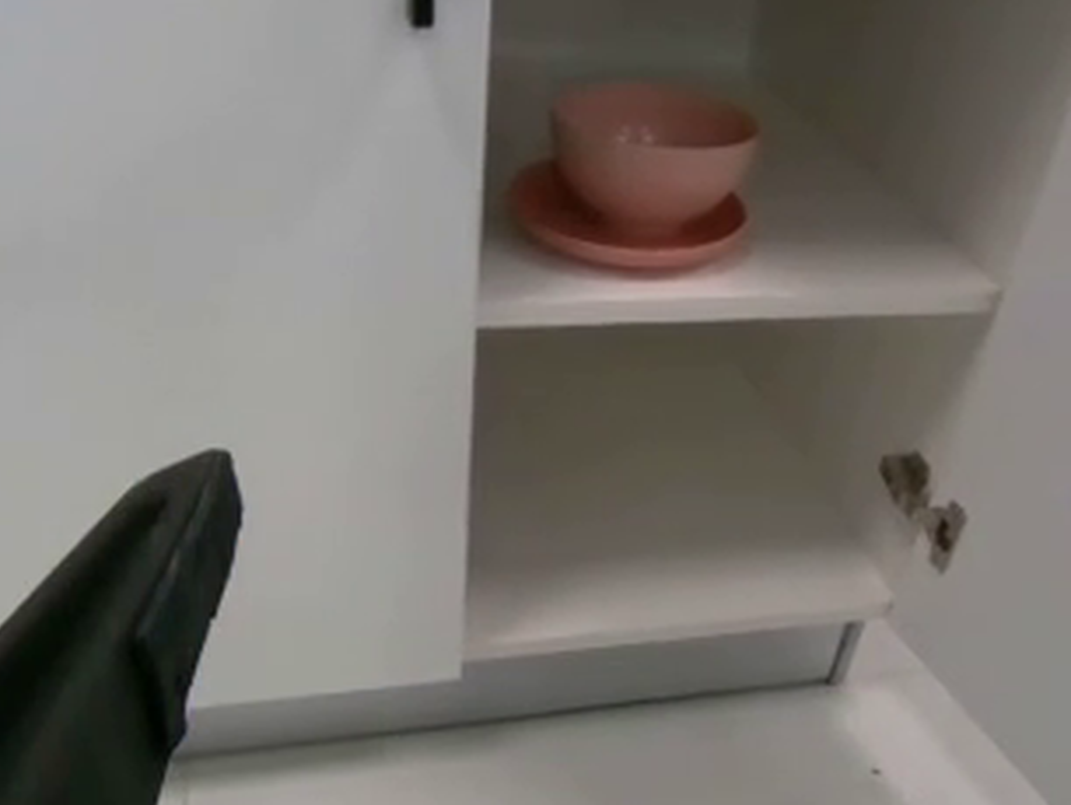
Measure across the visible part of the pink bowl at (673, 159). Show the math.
Actual span ≈ 12.2 cm
Edges: (558, 159), (750, 159)
Apparent span = 750 − 558 = 192 px
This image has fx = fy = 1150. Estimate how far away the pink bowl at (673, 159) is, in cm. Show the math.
Distance = focal length × actual span ÷ apparent span = 1150 × 12.2 ÷ 192 = 73.1 cm
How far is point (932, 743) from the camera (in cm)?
96.6
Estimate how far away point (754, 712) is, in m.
0.97
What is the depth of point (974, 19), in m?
0.76
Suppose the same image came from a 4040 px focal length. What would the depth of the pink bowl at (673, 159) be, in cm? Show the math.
Distance = focal length × actual span ÷ apparent span = 4040 × 12.2 ÷ 192 = 256.7 cm
